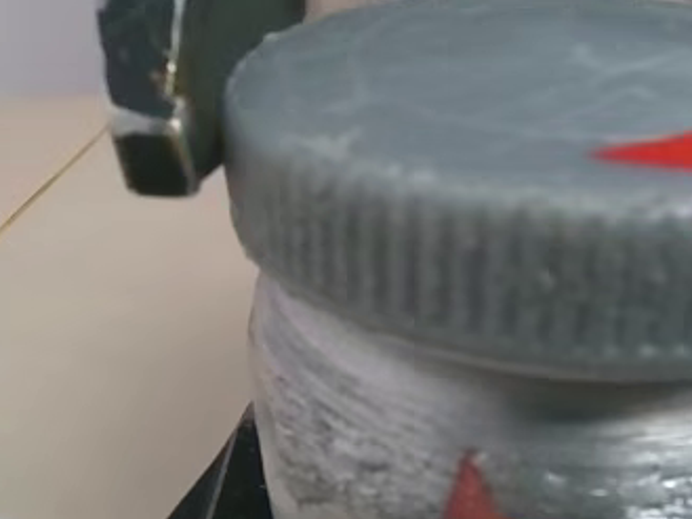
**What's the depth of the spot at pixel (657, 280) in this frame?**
Maybe 4.7 centimetres.

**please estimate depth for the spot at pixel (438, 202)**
The spot at pixel (438, 202) sits about 4.9 centimetres away.

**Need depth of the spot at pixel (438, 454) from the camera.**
Estimated at 5.1 centimetres.

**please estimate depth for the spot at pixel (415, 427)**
Somewhere near 5.1 centimetres.

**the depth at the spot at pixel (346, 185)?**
Approximately 5.1 centimetres.

